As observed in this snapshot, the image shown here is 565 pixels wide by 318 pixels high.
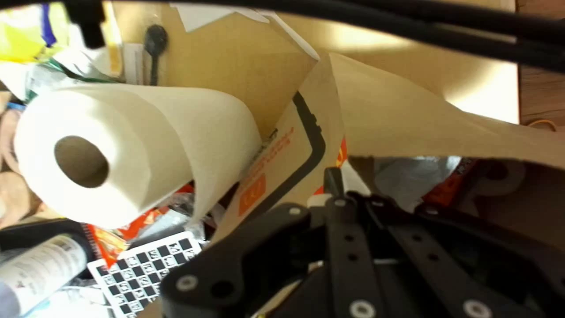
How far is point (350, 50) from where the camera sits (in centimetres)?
48.4

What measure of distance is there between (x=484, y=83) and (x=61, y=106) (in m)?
0.513

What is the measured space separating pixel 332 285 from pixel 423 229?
0.044m

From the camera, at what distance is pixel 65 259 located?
1.654 ft

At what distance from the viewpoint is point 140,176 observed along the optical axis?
0.244 m

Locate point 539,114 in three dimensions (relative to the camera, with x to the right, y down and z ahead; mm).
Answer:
(927, -166, 1181)

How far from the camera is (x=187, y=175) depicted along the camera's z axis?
0.957 feet

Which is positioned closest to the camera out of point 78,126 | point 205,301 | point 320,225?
point 205,301

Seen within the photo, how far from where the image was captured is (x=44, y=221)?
569 millimetres

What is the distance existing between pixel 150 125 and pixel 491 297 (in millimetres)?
232

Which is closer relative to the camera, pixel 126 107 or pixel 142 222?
pixel 126 107

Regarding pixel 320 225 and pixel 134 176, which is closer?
pixel 320 225

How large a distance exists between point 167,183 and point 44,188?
0.091 metres

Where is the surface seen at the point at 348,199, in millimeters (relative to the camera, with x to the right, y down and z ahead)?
(27, 16, 134)

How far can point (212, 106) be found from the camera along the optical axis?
1.158 feet

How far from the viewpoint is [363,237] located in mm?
100

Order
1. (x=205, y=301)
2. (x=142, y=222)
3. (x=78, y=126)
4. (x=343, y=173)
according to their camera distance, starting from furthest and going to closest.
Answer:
(x=142, y=222), (x=78, y=126), (x=343, y=173), (x=205, y=301)

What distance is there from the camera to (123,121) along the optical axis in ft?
0.763

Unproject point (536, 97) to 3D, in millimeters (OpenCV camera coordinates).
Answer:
(907, -224, 1170)

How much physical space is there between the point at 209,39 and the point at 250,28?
69 millimetres

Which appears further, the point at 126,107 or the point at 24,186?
the point at 24,186

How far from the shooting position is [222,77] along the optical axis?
1.694 ft
